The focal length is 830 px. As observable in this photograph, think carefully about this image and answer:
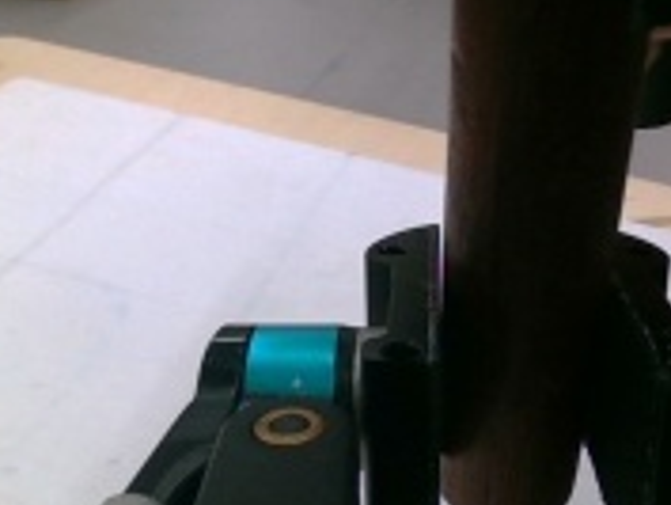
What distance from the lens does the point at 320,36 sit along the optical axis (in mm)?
2530

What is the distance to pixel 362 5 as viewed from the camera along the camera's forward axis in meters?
2.816

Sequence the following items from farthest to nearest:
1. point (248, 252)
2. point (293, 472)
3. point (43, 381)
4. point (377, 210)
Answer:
point (377, 210), point (248, 252), point (43, 381), point (293, 472)

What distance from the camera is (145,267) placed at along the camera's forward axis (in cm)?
45.2

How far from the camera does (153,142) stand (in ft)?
1.855

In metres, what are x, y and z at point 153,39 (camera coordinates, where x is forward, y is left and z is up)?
(2.364, 0.498, 0.592)

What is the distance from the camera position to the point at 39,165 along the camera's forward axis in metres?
0.527

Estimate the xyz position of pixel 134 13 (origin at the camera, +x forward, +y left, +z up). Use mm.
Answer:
(2507, 583, 705)

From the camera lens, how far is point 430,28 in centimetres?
270.8

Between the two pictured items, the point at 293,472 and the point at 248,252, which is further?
the point at 248,252

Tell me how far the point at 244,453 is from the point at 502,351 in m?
0.035

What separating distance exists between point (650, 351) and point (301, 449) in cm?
3.6

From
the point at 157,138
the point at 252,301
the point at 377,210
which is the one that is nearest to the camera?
the point at 252,301

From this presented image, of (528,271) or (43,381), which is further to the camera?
(43,381)

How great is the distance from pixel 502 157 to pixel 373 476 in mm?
34

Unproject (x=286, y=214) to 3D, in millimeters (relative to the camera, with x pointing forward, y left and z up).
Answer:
(507, 28, 23)

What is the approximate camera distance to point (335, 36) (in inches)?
100.14

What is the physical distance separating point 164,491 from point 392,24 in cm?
273.4

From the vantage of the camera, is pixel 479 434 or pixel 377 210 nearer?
pixel 479 434

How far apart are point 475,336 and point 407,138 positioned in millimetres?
548

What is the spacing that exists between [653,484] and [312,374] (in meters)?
0.035

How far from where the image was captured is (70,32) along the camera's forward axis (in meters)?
2.347

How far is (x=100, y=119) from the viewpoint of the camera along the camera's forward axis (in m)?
0.585
